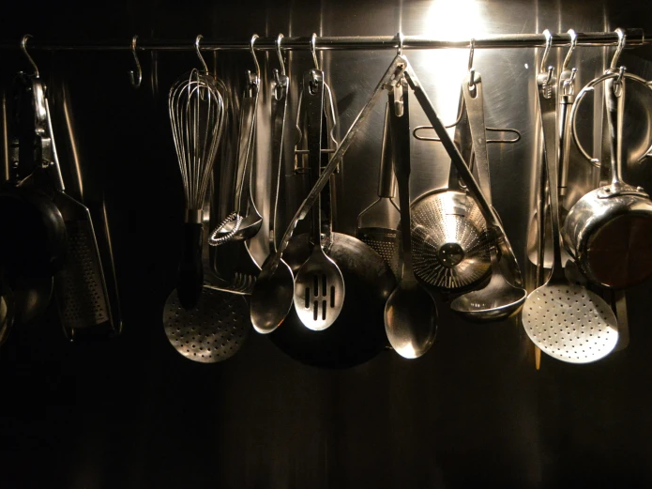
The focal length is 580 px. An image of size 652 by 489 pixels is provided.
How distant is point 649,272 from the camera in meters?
0.74

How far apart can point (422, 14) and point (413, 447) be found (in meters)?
0.62

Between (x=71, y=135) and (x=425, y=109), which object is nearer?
(x=425, y=109)

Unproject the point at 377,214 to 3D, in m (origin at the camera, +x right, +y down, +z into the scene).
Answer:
(0.07, -0.04, 0.83)

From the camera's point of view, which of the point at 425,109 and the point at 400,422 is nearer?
the point at 425,109

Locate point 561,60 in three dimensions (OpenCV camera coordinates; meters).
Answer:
(0.32, -0.25, 0.80)

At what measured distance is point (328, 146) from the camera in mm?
788

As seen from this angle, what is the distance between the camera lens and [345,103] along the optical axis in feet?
2.71

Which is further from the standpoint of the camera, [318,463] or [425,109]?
[318,463]

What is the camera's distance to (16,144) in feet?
2.66

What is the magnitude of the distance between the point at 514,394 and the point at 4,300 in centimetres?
75

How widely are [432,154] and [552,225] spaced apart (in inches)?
7.4

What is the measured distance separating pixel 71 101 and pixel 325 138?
387 millimetres

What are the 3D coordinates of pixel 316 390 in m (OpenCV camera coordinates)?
(-0.01, 0.22, 0.86)

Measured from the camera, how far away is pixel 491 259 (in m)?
0.78

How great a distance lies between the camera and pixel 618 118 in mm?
739

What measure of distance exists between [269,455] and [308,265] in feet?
1.03

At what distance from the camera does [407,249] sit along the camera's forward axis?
2.45 ft

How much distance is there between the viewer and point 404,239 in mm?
745

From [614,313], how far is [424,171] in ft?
1.05

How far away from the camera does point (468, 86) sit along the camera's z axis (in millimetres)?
768
